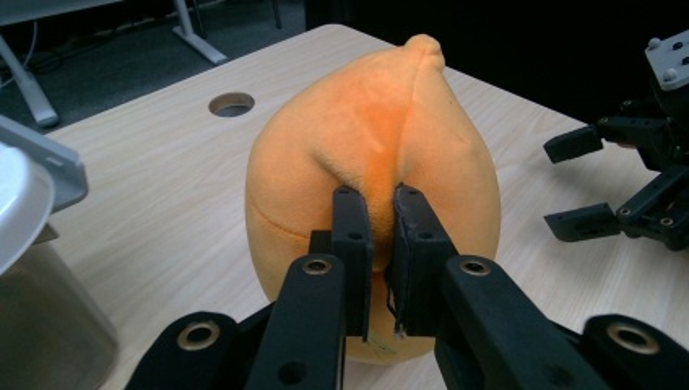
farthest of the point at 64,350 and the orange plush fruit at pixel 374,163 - The point at 64,350.
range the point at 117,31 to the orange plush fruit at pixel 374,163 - 2.397m.
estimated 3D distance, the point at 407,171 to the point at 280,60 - 0.401m.
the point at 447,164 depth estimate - 0.112m.
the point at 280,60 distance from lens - 0.457m.
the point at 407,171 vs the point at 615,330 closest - The point at 615,330.
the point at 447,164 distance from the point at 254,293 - 0.173m.
